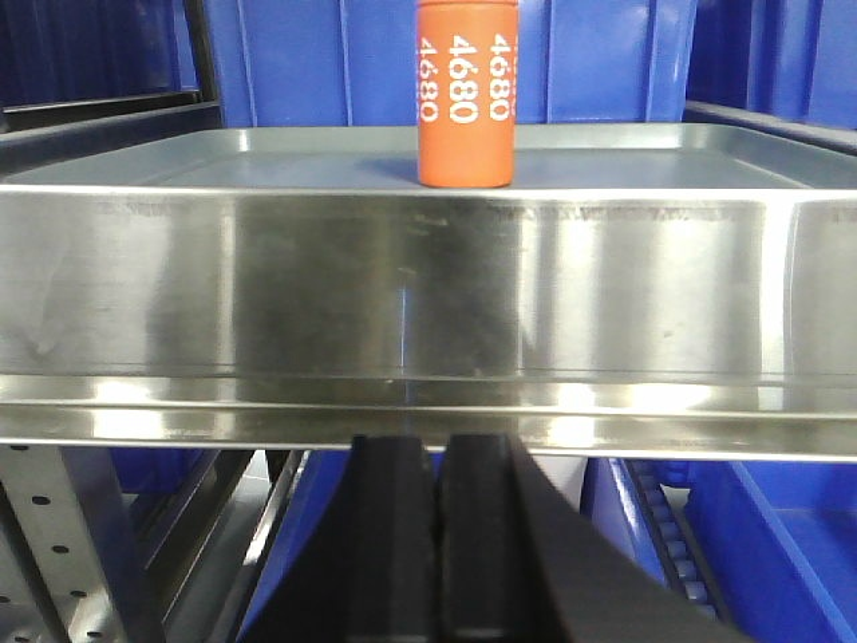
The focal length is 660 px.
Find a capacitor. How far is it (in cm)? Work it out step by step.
Location: (463, 94)
Edge pixels: (418, 93), (514, 93)
Size in the image = 514 - 418 = 96 px
Physical size ≈ 4.4 cm
Distance from the camera = focal length * physical size / size in the image = 660 * 4.4 / 96 = 30.3 cm
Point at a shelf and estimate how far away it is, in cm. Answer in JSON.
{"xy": [401, 287], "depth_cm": 22.6}
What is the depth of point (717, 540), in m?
0.819
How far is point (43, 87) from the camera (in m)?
0.700
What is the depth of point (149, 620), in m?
0.511
